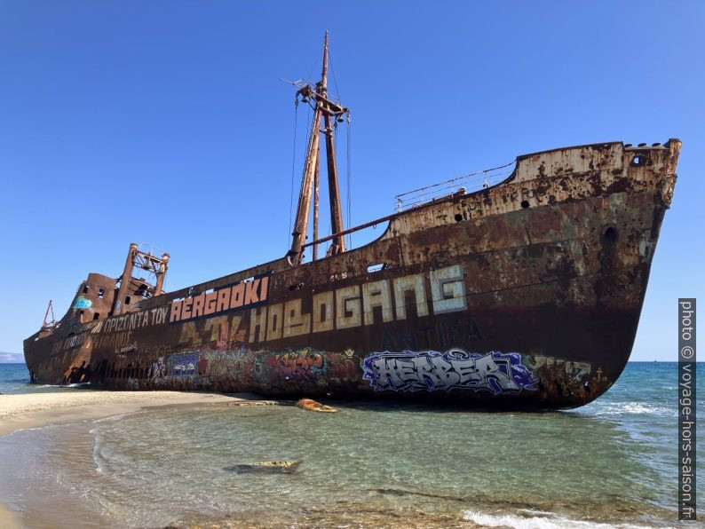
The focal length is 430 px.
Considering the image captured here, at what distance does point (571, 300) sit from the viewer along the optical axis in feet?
34.5

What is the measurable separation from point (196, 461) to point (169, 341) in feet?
53.3

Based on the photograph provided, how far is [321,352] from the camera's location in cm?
1406

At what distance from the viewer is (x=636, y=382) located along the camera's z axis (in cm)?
3578

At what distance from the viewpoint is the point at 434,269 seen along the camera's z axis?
40.0 feet

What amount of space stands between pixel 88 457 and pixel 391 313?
827 centimetres

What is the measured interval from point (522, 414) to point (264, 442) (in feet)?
20.7

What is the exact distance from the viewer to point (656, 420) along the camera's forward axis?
460 inches

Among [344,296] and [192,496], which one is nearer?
[192,496]

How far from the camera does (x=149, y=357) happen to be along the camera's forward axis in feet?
70.5

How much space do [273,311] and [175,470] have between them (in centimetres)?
1072

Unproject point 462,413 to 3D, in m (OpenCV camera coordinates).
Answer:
(2.68, 3.64, 10.48)

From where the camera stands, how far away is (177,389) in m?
19.6

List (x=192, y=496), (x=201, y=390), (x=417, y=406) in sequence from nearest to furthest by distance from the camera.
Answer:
(x=192, y=496) → (x=417, y=406) → (x=201, y=390)

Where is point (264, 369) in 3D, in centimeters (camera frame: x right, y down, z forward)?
(-326, 388, 1579)

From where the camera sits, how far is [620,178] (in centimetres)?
1055

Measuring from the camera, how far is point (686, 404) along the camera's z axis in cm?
1466

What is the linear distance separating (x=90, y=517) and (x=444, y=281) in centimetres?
970

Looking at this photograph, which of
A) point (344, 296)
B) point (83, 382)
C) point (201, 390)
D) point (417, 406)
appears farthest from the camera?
point (83, 382)

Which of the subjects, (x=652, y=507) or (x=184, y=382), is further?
(x=184, y=382)

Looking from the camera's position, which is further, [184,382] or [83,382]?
[83,382]

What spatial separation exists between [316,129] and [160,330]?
12.6m

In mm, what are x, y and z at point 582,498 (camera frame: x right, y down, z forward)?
(2548, 2597, 4750)
